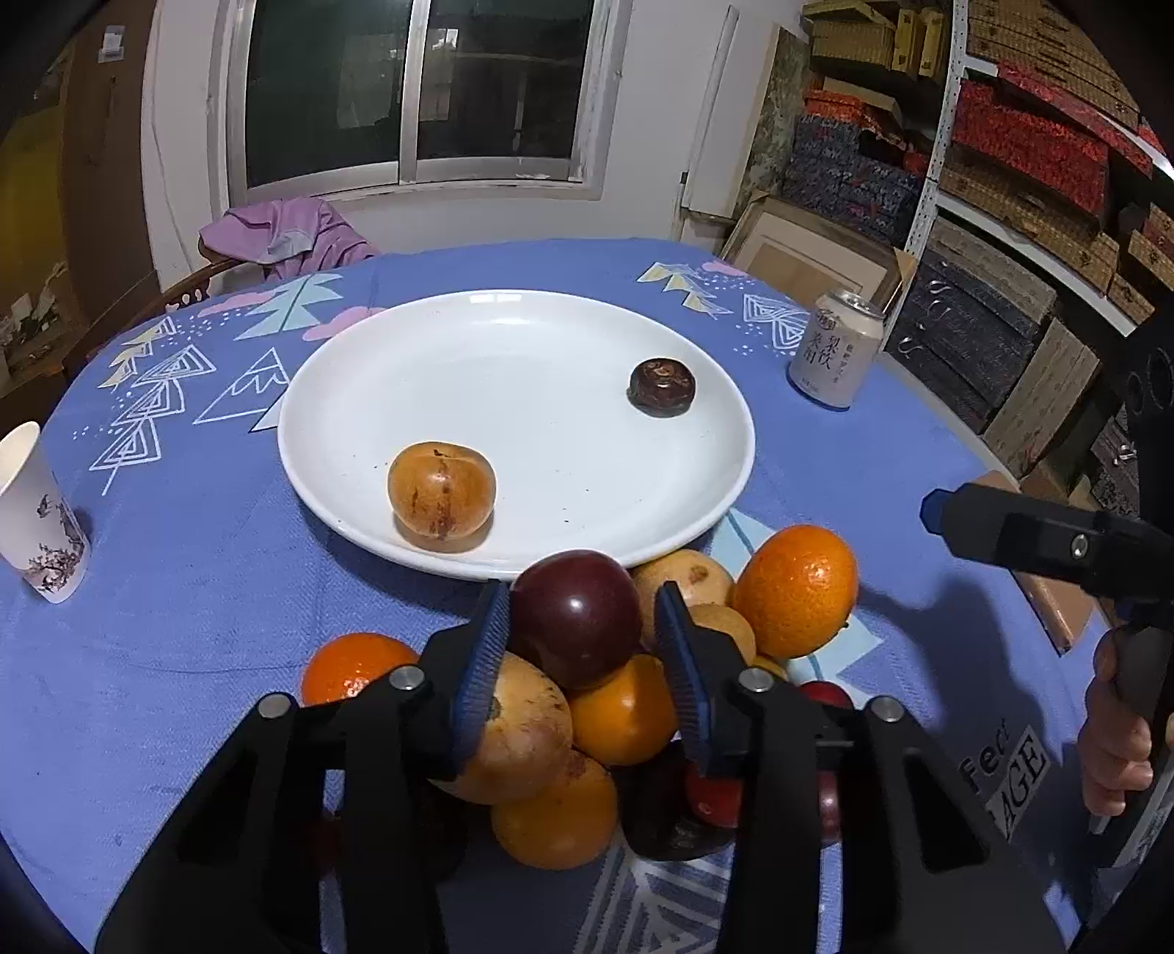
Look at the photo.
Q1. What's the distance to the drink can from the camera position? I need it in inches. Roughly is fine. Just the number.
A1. 11

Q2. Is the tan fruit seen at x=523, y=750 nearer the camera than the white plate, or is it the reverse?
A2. tan fruit

